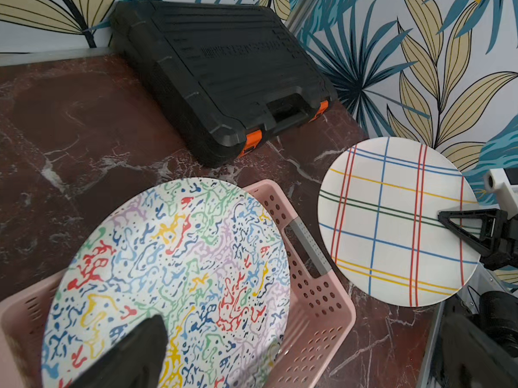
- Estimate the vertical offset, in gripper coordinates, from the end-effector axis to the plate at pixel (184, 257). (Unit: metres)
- For the arm to point straight at the plate at pixel (184, 257), its up/down shift in the tool frame is 0.133 m down.
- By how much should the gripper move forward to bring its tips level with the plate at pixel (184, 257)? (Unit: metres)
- 0.170 m ahead.
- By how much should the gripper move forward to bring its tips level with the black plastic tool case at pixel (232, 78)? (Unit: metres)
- 0.433 m ahead.
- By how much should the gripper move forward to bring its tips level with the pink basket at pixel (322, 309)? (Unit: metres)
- 0.211 m ahead.
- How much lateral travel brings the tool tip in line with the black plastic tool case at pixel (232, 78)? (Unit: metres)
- Something like 0.116 m to the left.
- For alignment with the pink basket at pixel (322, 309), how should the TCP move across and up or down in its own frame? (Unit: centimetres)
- In the tool frame, pointing the fingers straight at the pink basket at pixel (322, 309) calls for a shift of 2.7 cm to the right and 26.2 cm down.
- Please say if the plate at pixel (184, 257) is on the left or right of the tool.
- I'd say left.
